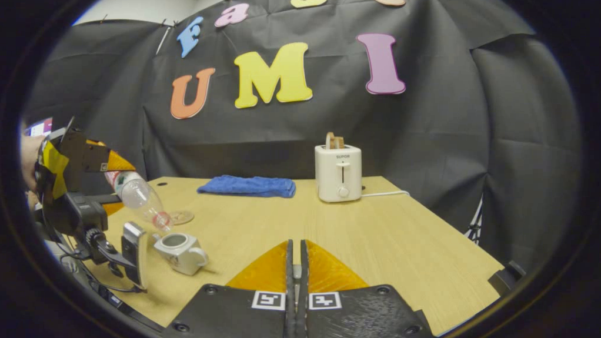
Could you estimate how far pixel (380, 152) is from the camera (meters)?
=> 0.690
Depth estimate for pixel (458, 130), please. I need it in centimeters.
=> 51.3
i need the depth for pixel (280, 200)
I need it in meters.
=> 0.571
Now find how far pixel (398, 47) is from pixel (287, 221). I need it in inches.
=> 30.9
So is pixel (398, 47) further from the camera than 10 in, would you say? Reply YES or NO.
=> YES.
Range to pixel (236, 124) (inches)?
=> 30.8
